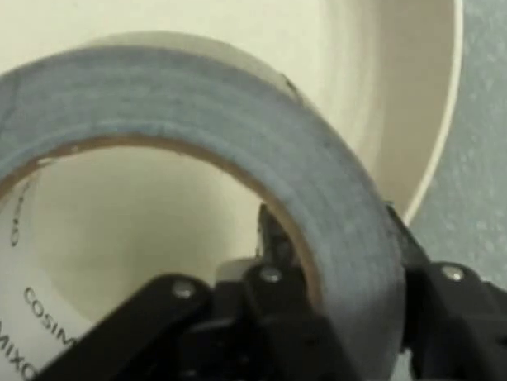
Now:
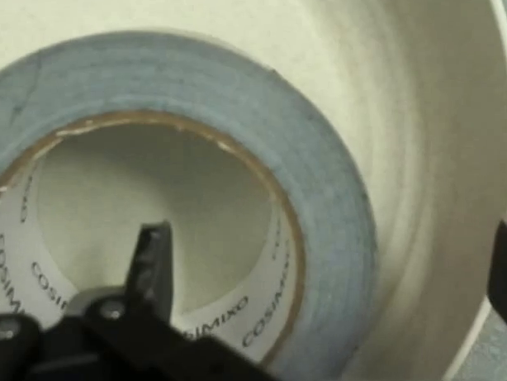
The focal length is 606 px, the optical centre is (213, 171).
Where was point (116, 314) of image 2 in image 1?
on the gripper
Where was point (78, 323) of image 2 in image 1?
on the gripper
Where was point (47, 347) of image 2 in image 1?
on the gripper
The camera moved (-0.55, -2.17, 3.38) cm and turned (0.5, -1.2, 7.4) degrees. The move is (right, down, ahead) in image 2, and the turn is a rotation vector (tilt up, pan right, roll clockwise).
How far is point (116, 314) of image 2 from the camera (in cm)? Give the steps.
Match in image 1: it moves with the camera, so can't triangulate
Depth ≈ 11.4 cm
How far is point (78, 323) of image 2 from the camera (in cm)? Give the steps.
Match in image 1: it moves with the camera, so can't triangulate
Depth ≈ 11.2 cm
